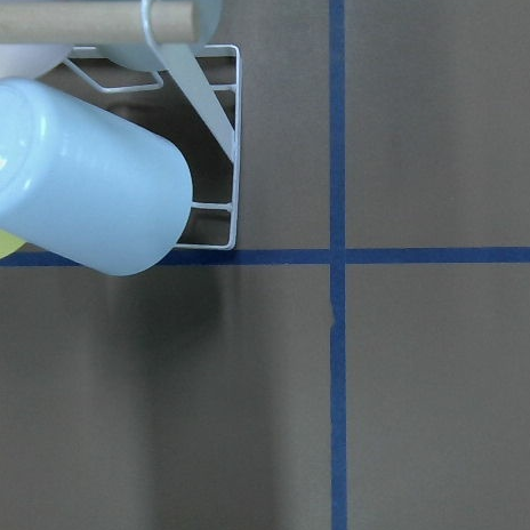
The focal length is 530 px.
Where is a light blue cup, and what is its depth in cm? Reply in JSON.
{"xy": [48, 167], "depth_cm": 18.9}
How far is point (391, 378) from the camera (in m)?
0.33
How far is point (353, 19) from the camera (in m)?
0.34
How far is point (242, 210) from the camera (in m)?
0.34
